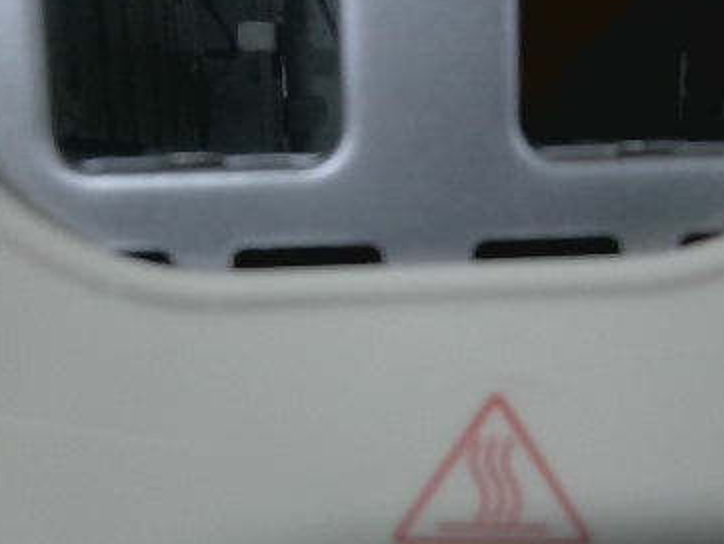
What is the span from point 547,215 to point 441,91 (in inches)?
0.58

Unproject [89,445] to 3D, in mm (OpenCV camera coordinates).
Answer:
(-24, 16, 84)

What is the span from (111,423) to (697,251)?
5.5 cm

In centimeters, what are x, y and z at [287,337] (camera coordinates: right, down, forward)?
(-0.7, 0.6, 8.3)

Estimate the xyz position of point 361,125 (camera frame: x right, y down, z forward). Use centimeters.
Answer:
(0.0, -1.3, 8.5)

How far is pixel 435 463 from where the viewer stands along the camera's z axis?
0.270 feet

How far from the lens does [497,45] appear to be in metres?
0.083

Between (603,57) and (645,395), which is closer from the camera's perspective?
(645,395)

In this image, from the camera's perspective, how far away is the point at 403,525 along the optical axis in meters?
0.083

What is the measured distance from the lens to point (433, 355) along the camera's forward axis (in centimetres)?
8.2

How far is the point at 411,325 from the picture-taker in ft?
0.270

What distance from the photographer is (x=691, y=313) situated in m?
0.082

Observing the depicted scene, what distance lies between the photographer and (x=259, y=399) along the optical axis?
8.3cm

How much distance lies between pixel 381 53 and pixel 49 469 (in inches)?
1.88

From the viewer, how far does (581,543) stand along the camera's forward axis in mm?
83

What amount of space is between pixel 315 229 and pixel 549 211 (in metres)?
0.022

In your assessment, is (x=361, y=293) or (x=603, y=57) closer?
(x=361, y=293)

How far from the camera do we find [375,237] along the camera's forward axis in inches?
3.34

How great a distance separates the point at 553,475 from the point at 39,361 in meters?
0.047
